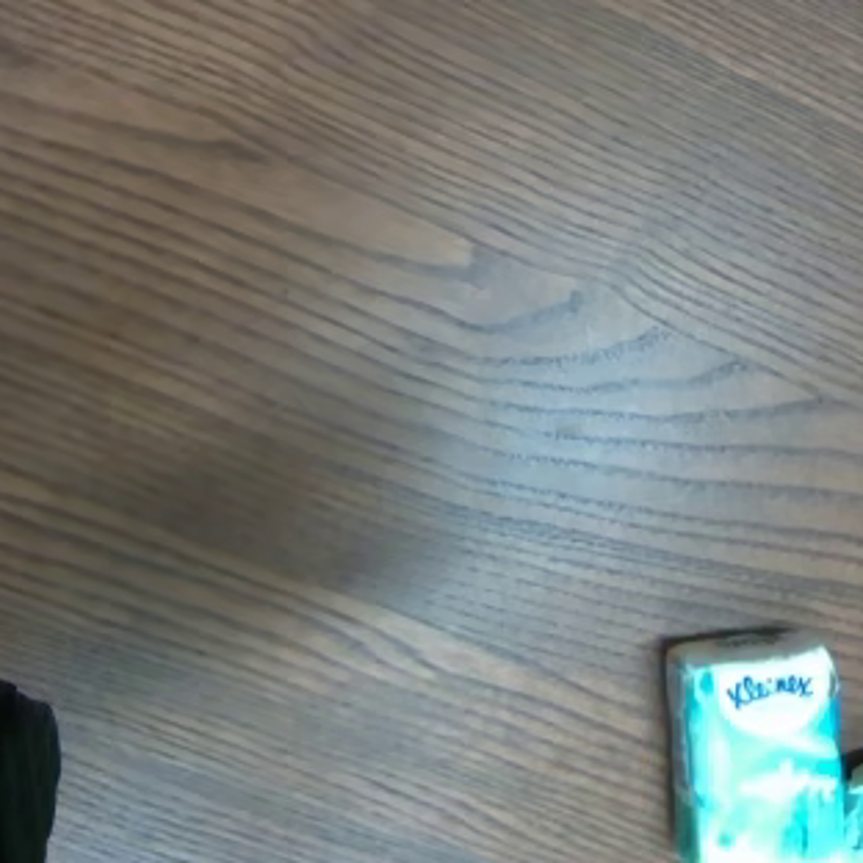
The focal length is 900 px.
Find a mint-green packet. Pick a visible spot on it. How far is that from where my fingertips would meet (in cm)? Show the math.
Where the fingertips would meet: pixel (460, 742), depth ≈ 9.5 cm
Mint-green packet: pixel (750, 681), depth ≈ 28.6 cm
Forward = object depth - fingertip depth = 28.6 - 9.5 = 19.1 cm
Right of the fingertips ≈ 9.1 cm
Down from the fingertips ≈ 4.8 cm
Distance = sqrt(forward^2 + right^2 + down^2) = sqrt(19.1^2 + 9.1^2 + 4.8^2) = 21.7 cm
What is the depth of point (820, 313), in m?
0.31
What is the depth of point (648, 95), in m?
0.30
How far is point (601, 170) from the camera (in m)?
0.30
